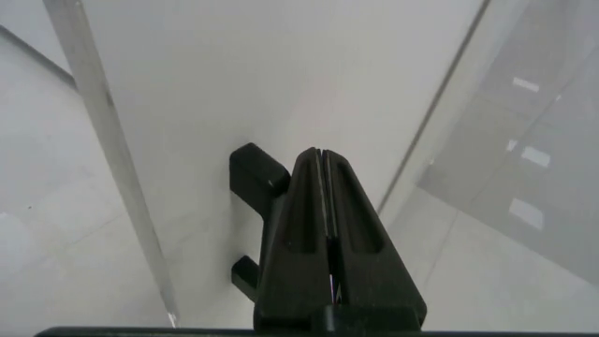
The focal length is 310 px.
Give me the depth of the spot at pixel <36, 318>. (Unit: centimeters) Maybe 67.3 cm.
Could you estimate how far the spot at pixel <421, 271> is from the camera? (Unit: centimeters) 94.0 cm, roughly.
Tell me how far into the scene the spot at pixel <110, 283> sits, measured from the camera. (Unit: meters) Roughly 0.750 m from the viewpoint.
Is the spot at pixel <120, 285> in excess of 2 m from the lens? no
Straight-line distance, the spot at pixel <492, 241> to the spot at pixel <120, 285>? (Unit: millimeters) roughly 1157 mm
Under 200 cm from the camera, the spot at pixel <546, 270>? yes
